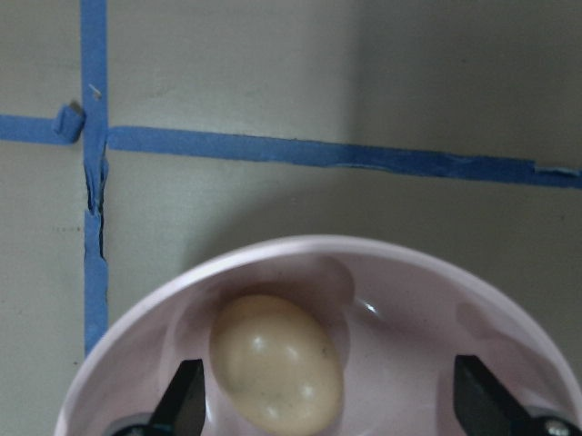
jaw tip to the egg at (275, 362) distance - 0.02 m
